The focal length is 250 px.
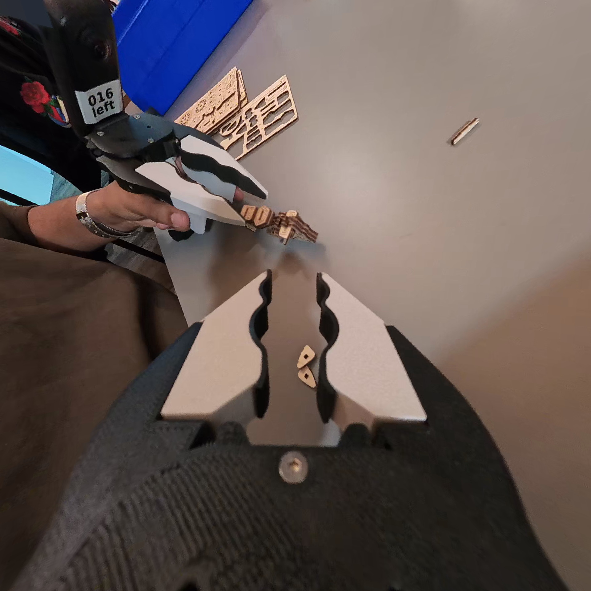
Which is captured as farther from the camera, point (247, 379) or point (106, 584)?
point (247, 379)

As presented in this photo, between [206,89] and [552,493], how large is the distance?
2.001ft

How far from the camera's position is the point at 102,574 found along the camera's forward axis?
0.123 ft

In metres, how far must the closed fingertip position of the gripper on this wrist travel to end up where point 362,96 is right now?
0.217

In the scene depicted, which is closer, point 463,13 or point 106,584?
point 106,584

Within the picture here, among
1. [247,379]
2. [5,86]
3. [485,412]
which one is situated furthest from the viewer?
[5,86]

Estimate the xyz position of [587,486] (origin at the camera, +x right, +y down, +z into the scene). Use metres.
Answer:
(0.134, 0.087, 0.113)

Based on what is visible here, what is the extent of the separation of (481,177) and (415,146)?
6.0 centimetres

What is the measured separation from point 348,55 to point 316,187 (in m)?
0.165

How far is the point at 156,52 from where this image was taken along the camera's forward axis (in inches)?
16.27

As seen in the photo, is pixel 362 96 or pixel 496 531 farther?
pixel 362 96

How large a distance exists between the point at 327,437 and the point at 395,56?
0.347 meters

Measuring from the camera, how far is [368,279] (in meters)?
0.193

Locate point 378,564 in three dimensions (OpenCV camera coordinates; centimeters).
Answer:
(1.3, 4.2, 3.9)

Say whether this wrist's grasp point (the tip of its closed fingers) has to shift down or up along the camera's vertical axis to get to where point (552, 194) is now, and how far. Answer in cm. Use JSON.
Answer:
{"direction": "up", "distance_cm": 4.7}

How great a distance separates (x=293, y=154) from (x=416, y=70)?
13.2 centimetres

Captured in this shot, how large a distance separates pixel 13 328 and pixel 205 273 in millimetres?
173

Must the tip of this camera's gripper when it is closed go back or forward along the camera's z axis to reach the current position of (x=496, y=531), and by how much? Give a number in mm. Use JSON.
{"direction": "back", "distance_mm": 108}

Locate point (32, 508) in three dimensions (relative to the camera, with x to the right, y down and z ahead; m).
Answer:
(-0.187, 0.151, 0.176)

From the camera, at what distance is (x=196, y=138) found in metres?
0.244

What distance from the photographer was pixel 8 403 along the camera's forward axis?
19.3 centimetres

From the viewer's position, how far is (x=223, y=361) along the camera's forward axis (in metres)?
0.078

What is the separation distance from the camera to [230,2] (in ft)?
1.362

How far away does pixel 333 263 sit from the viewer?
8.33 inches

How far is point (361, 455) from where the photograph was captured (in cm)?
5.2

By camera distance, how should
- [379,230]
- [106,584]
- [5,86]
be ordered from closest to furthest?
1. [106,584]
2. [379,230]
3. [5,86]

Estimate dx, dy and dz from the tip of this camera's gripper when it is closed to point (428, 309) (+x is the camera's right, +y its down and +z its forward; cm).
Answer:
(8.9, 2.4, 1.4)
